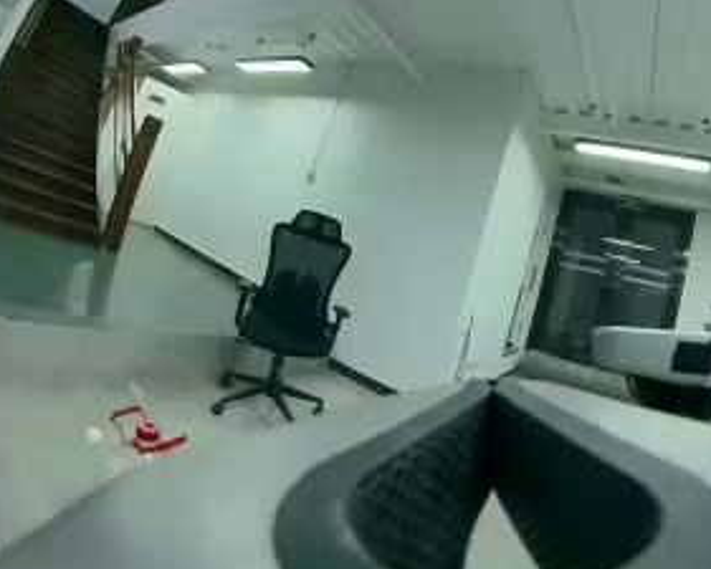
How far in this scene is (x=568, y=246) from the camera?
4.56 metres

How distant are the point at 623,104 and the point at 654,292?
2.70 meters

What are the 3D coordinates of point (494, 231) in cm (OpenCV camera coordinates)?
(108.3, -40.2, 288.0)

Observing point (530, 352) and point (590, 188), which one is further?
point (530, 352)

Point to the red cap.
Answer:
[148, 431]

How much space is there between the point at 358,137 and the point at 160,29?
3.12 m

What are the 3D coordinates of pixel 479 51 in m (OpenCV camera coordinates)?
(0.899, -1.855, 2.566)

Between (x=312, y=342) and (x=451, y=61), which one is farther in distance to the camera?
(x=451, y=61)

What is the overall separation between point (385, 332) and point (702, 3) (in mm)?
3124

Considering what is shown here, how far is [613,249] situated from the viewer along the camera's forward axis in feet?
13.73

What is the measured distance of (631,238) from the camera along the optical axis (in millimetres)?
4041

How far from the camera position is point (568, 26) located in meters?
1.82

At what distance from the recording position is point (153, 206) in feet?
18.49

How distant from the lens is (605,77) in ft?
7.05

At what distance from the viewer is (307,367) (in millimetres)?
3203

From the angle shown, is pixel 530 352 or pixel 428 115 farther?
pixel 530 352

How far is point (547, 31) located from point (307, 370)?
3.11m

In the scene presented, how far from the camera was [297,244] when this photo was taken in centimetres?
256.0
